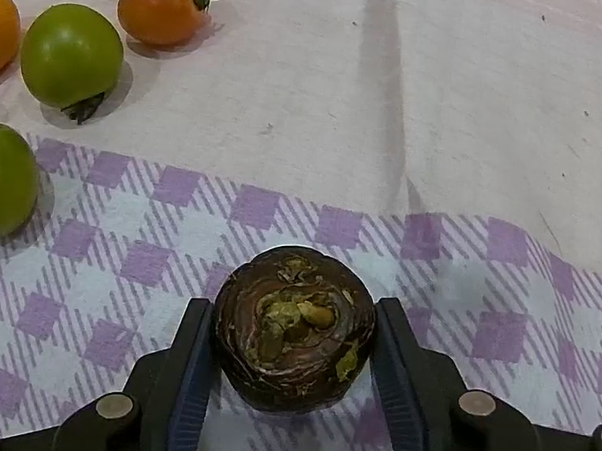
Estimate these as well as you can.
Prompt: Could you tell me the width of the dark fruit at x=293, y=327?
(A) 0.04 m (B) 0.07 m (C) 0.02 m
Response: A

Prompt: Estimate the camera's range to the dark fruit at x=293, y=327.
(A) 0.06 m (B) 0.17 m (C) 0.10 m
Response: C

